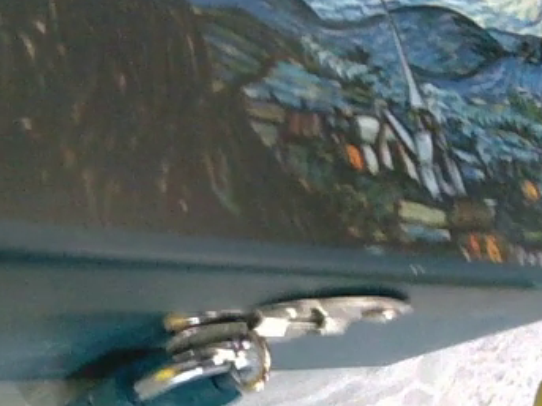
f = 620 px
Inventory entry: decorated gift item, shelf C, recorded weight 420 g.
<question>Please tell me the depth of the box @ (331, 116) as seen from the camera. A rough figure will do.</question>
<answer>3 in</answer>
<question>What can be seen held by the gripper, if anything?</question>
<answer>Nothing that can be seen</answer>
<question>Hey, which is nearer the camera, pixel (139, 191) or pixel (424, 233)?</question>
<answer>pixel (139, 191)</answer>
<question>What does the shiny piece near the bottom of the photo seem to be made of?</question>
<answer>Silvery metal</answer>
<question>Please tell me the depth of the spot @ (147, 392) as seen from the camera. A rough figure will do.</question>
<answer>4 in</answer>
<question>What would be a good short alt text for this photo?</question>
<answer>A close-up of a teal item with a swirling painted village scene and a shiny silvery piece near its edge.</answer>
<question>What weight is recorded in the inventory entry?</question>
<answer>The recorded weight is 420 g.</answer>
